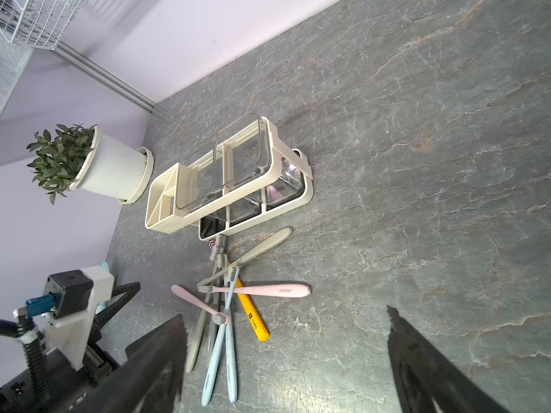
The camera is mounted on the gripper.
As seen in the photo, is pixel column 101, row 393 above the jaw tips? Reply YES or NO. NO
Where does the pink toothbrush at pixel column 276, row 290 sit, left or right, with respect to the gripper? left
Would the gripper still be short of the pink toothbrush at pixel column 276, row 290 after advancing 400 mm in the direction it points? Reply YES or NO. NO
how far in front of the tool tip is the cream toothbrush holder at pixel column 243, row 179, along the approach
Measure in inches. 7.6 in
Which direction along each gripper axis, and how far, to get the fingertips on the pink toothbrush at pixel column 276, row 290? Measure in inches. left: 0.6 in; down: 5.6 in; forward: 6.2 in
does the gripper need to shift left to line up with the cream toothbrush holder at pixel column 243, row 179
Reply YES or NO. YES
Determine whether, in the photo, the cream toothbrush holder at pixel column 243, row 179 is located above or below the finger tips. above
